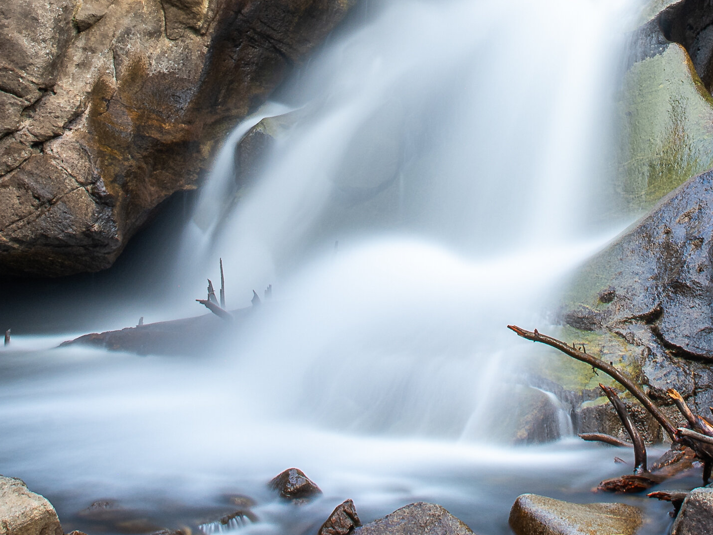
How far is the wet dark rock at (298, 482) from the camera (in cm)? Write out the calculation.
Opposite edges: (268, 486), (321, 491)
True span ≈ 27.9 cm
Span in pixels = √((321 - 268)² + (491 - 486)²) = 53 px
Focal length ≈ 840 px
Distance from the camera = focal length · true span / span in pixels = 840 · 27.9 / 53 = 442.2 cm
